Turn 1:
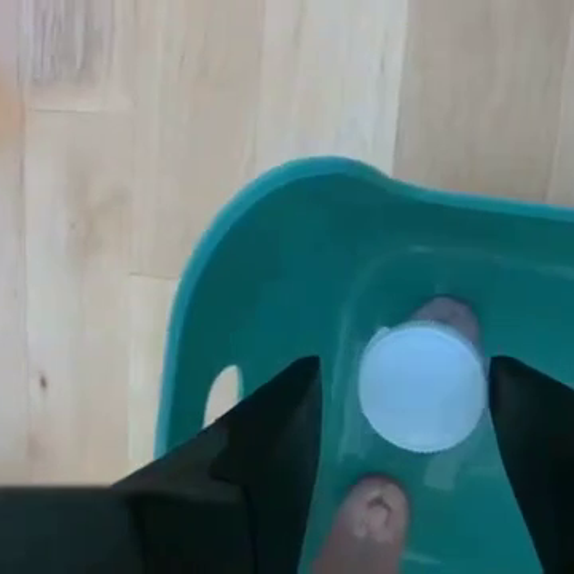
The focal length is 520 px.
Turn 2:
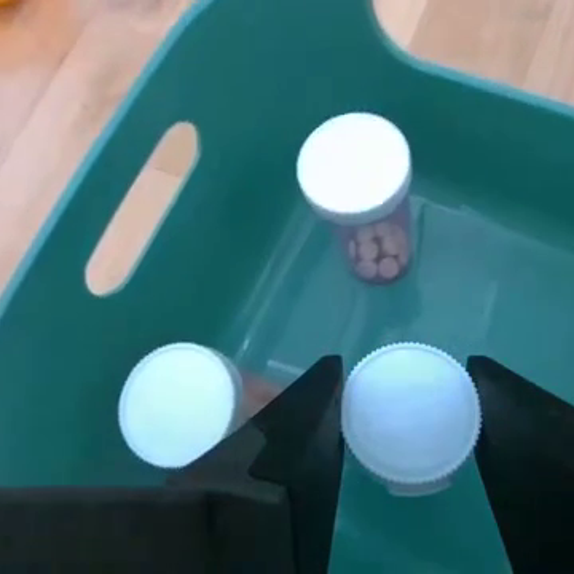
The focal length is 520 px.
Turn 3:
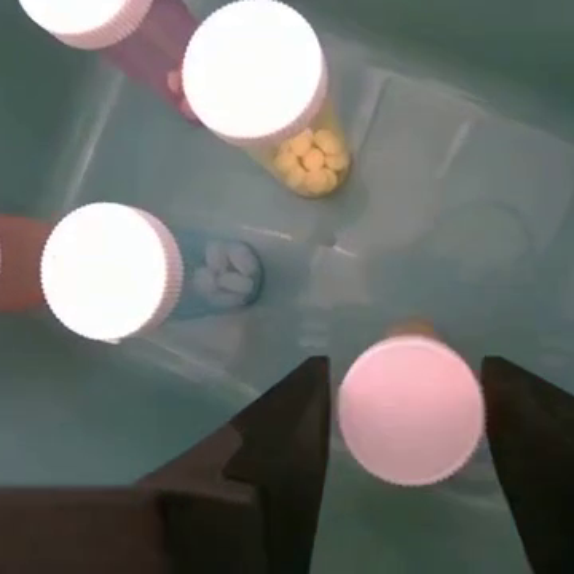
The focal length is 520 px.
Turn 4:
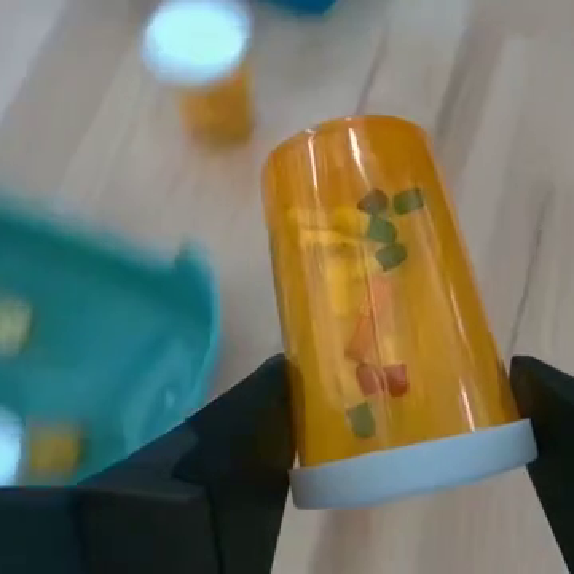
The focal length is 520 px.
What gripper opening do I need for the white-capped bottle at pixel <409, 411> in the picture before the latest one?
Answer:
2.7 centimetres.
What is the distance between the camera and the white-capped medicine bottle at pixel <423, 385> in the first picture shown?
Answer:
10.3 centimetres.
